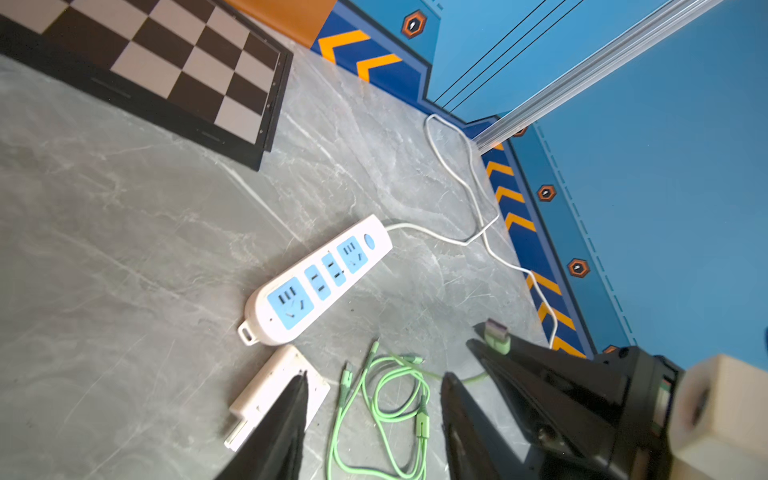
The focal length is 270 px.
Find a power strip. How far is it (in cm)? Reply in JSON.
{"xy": [289, 302], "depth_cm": 23.9}
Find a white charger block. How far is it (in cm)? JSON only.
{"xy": [286, 364], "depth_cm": 21.9}
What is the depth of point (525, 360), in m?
0.175
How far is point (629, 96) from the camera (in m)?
0.623
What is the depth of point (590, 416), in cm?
14.6
